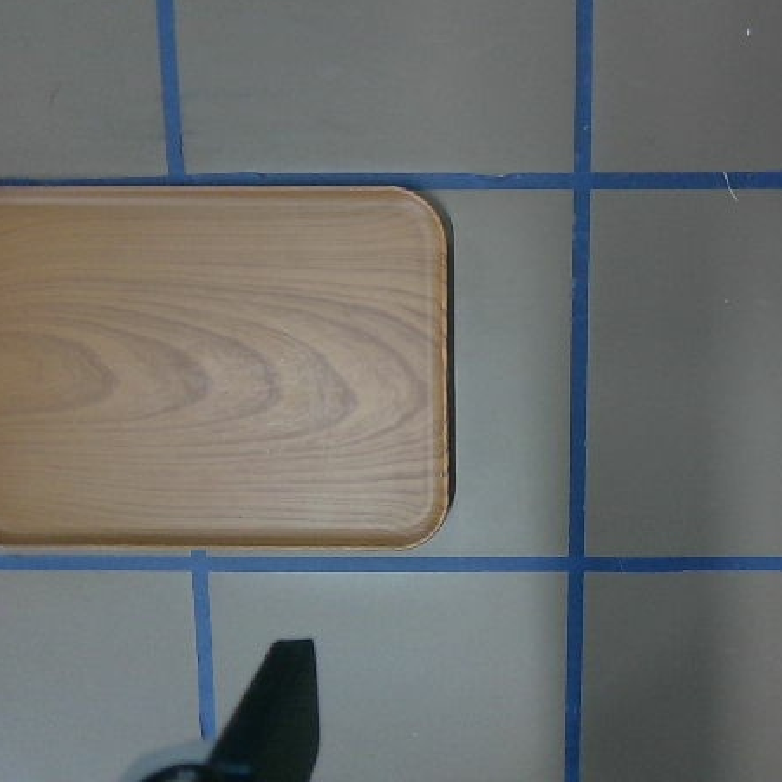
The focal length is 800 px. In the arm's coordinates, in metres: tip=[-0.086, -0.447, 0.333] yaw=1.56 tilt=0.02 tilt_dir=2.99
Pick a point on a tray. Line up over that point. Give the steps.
Tray: pixel (189, 366)
Spot straight below the gripper: (517, 408)
Offset right in the picture ~ -0.200 m
Offset up in the picture ~ 0.031 m
Picture right, in the arm's axes = (cos(yaw), sin(yaw)) = (cos(1.56), sin(1.56)) = (0.011, 1.000)
Picture up, in the arm's axes = (-sin(yaw), cos(yaw)) = (-1.000, 0.011)
Move = offset right * picture right + offset up * picture up = -0.200 * (0.011, 1.000) + 0.031 * (-1.000, 0.011) = (-0.033, -0.200) m
Goal = tip + move = (-0.086, -0.447) + (-0.033, -0.200) = (-0.119, -0.647) m
Length of the move = sqrt((-0.033)**2 + (-0.200)**2) = 0.203 m
Lined up before moving (within 0.02 m)? 0.203 >= 0.02, so no
